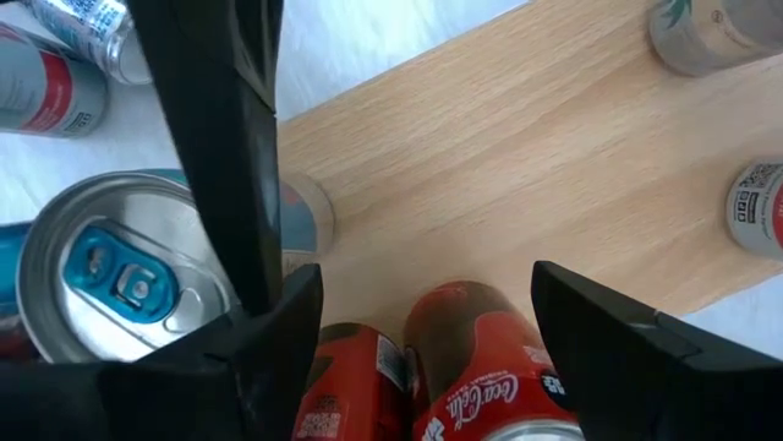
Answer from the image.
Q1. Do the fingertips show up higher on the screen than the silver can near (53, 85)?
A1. No.

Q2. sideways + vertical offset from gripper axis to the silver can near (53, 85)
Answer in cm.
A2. To center the silver can near (53, 85) on the tool axis, the gripper moves 18.7 cm to the left and 5.0 cm up.

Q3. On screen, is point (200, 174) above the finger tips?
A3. Yes.

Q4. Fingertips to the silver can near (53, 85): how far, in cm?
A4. Straight-line range from the fingertips to the silver can near (53, 85): 22.9 cm.

